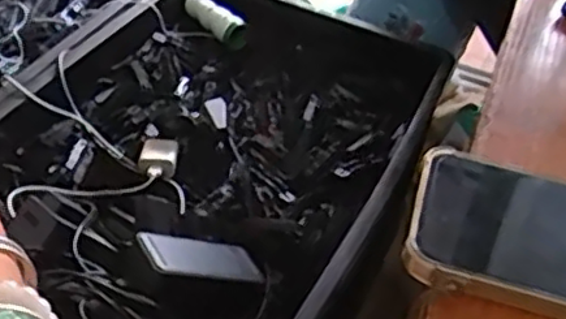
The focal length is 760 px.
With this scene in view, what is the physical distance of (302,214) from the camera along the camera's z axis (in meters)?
0.833

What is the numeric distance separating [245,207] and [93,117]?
0.222m

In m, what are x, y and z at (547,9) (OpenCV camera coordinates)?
(0.180, -0.102, 0.525)

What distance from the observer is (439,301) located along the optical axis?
1.020 feet

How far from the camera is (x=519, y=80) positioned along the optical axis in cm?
46.7

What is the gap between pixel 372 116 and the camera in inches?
38.49

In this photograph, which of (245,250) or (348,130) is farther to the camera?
(348,130)

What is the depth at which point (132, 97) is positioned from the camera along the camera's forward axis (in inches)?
38.07

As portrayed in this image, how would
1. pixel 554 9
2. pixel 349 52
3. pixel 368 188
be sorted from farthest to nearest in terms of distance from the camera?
pixel 349 52
pixel 368 188
pixel 554 9

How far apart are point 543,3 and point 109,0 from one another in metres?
0.671

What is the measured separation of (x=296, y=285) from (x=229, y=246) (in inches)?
3.24

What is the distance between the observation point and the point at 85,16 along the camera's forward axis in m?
1.052

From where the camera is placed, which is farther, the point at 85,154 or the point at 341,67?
the point at 341,67

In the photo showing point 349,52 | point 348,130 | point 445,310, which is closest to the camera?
point 445,310

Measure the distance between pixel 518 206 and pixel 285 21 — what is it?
0.790 metres

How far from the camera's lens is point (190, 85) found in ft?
3.234

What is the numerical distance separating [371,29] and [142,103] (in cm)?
34.3

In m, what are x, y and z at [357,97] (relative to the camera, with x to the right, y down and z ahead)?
(0.099, -0.083, 1.018)

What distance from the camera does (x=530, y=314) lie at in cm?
31.4

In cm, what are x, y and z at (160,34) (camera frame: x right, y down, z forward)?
(-16.6, -17.0, 103.3)

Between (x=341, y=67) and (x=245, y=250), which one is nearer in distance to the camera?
(x=245, y=250)

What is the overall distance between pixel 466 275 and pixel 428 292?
1.7 centimetres

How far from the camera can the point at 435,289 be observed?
31.4cm
